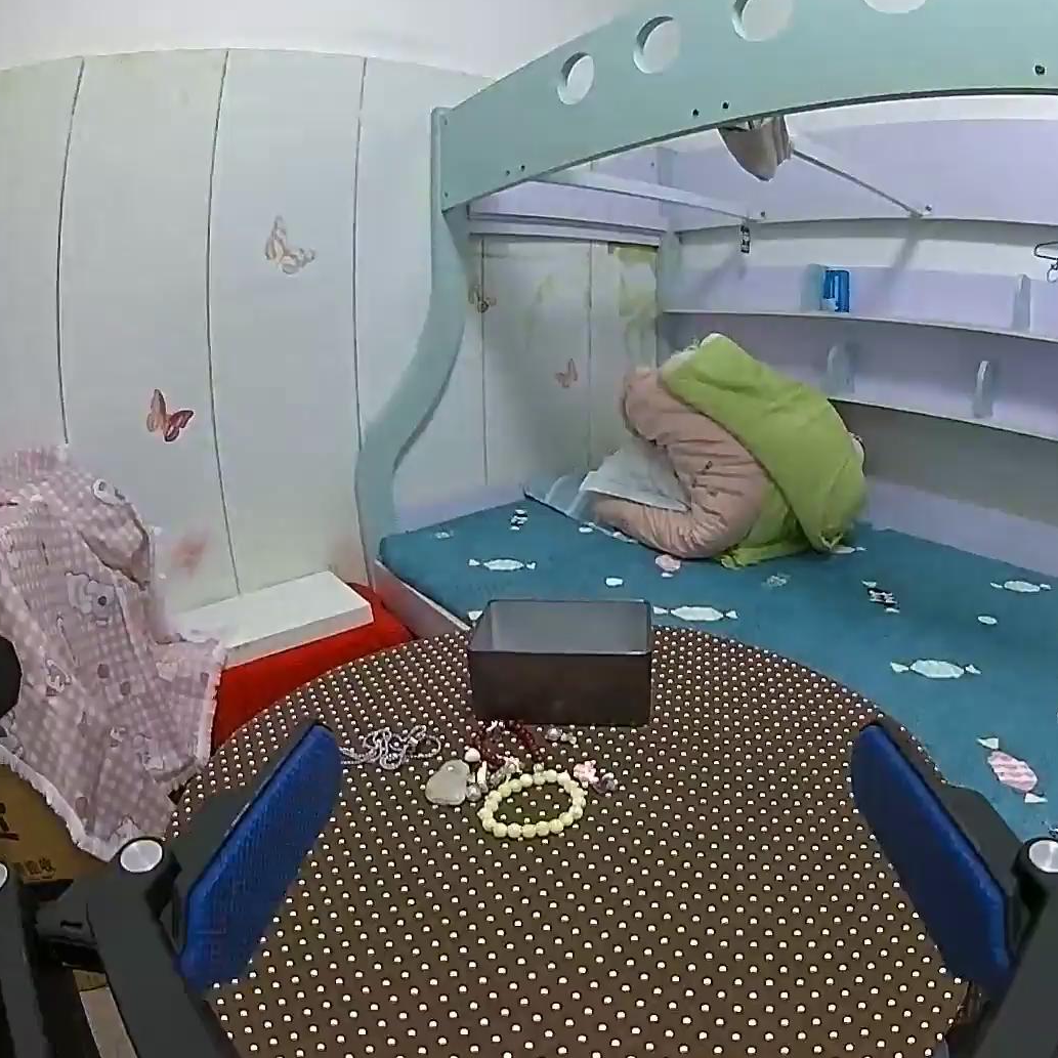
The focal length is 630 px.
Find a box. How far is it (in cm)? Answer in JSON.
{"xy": [543, 663], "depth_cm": 47.6}
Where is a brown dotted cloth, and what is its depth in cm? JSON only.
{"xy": [696, 986], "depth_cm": 26.4}
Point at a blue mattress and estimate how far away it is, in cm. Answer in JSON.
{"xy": [1055, 704], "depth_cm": 87.0}
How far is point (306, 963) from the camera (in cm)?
26.5
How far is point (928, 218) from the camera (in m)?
1.406
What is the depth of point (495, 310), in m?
1.776
